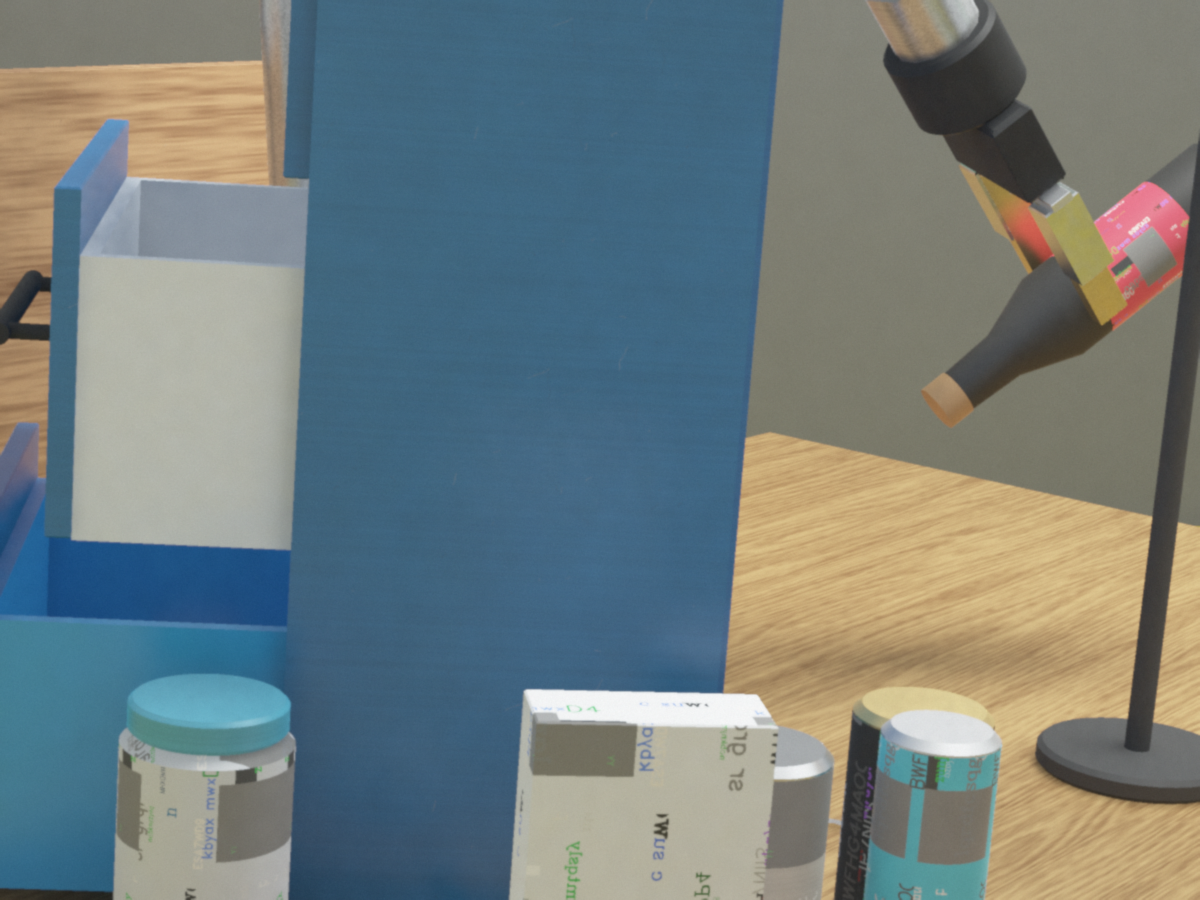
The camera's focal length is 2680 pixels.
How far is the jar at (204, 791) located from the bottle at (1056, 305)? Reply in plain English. Straight-line distance, the jar at (204, 791) to the bottle at (1056, 305): 0.71 m.
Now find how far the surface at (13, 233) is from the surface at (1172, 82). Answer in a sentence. A straight line from the surface at (1172, 82) to the surface at (13, 233) would be 3.28 m long.
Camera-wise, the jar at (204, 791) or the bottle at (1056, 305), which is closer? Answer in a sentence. Weighing the jar at (204, 791) against the bottle at (1056, 305) for camera distance, the nearer is the jar.
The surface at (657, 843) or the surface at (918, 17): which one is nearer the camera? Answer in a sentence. In this photo, of the surface at (657, 843) and the surface at (918, 17), the one closer to the camera is the surface at (657, 843).
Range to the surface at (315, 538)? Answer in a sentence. The camera is separated from the surface at (315, 538) by 1.21 m.
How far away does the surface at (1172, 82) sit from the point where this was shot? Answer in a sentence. In this image, the depth of the surface at (1172, 82) is roughly 4.68 m.
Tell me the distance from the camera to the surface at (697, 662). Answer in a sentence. The camera is separated from the surface at (697, 662) by 1.24 m.
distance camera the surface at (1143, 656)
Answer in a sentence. The depth of the surface at (1143, 656) is 1.53 m.
